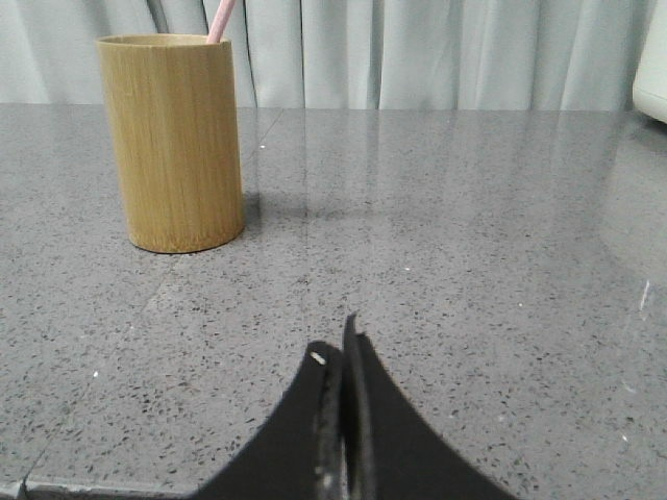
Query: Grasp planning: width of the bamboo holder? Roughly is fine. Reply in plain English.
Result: Around 75 millimeters, I'd say.
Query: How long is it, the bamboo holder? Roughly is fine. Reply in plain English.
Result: Somewhere around 150 millimeters.
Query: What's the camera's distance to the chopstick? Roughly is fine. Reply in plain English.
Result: It's about 305 millimeters away.
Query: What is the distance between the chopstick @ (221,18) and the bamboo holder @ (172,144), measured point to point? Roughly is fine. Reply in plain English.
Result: Best guess: 80 millimeters.
